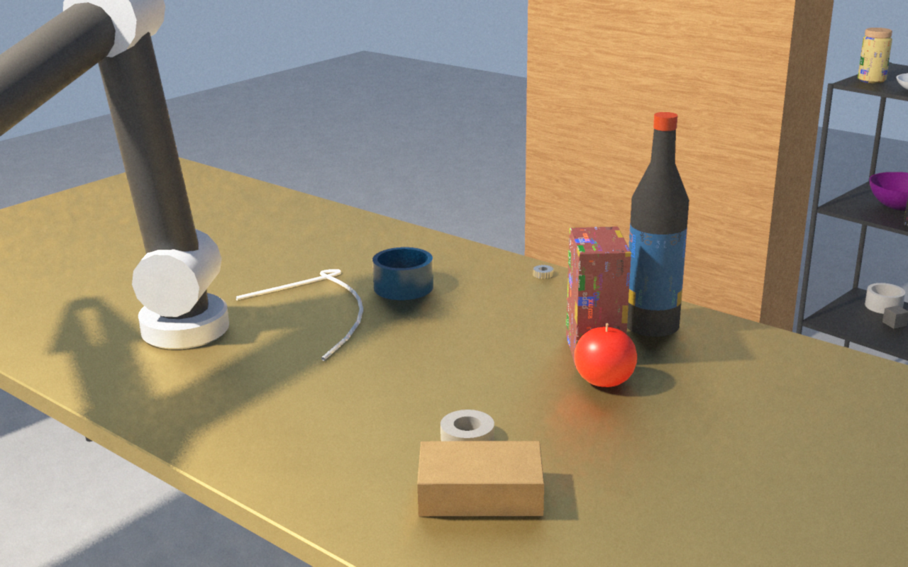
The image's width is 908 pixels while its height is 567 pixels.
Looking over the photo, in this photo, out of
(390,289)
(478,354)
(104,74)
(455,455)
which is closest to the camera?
(455,455)

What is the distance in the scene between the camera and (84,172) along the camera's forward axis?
5.14m

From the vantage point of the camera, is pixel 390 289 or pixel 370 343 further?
pixel 390 289

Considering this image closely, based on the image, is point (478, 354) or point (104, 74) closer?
point (104, 74)

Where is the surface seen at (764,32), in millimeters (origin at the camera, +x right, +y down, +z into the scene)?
(838, -679, 2926)

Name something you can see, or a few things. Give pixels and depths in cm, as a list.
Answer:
- bottle (658, 237): 142.6 cm

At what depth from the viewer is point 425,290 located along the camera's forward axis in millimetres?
1616

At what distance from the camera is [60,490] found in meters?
2.75

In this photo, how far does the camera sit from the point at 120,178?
215.2 centimetres

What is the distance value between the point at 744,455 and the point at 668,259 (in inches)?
12.62

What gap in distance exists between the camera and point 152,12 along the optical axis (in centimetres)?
134.5

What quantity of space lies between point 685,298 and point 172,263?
2.23 meters

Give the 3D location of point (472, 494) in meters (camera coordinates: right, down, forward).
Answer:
(0.018, 0.215, 1.106)

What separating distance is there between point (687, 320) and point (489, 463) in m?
0.51

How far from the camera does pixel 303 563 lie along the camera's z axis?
247.4 centimetres

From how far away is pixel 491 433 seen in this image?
1.24 meters

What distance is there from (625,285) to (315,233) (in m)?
0.68

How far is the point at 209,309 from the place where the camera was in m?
1.50
